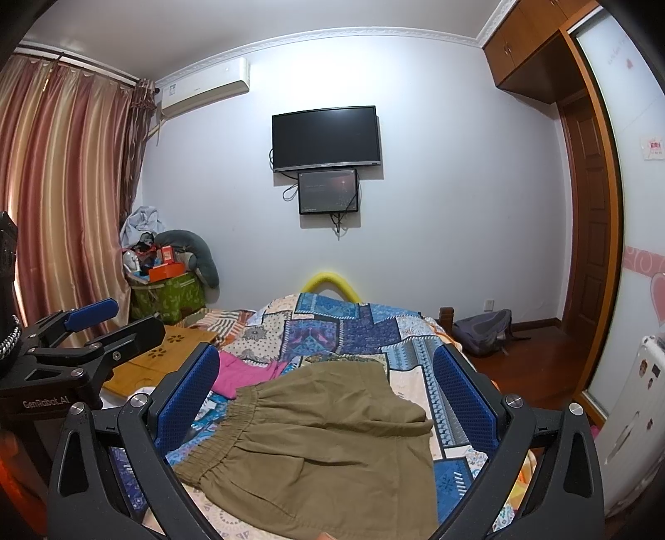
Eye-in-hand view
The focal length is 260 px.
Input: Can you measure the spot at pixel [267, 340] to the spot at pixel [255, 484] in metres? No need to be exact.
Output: 0.6 m
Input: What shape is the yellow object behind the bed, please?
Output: A curved arch
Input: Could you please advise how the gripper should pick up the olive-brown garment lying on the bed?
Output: Pinch a fold of the fabric firmly and lift it slowly so the bedding underneath isn't dragged along.
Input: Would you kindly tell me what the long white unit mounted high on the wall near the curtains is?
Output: It is an air conditioner.
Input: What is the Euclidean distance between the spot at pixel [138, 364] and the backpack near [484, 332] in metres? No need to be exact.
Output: 1.9 m
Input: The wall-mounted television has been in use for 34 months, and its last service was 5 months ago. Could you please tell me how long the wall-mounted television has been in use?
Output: 34 months
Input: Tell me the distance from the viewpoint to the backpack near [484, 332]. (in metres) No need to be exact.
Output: 1.4 m
